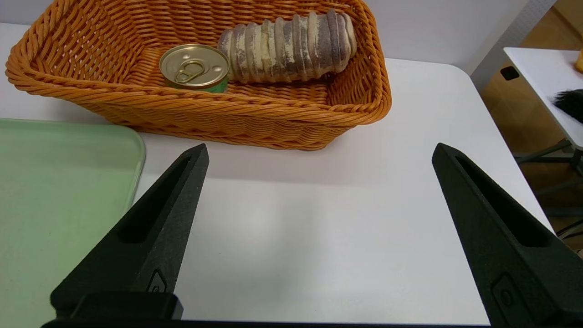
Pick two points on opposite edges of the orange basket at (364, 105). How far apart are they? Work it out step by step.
Real size ≈ 29.5 cm
Edges: (6, 75), (387, 75)
Size in pixels = 387 - 6 = 381 px
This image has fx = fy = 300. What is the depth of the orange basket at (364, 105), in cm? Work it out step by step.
Distance = focal length * real size / size in pixels = 300 * 29.5 / 381 = 23.2 cm
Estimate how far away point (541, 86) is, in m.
0.87
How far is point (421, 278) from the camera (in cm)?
25.8
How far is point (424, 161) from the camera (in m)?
0.34
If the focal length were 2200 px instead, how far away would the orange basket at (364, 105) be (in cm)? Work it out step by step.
Distance = focal length * real size / size in pixels = 2200 * 29.5 / 381 = 170.3 cm
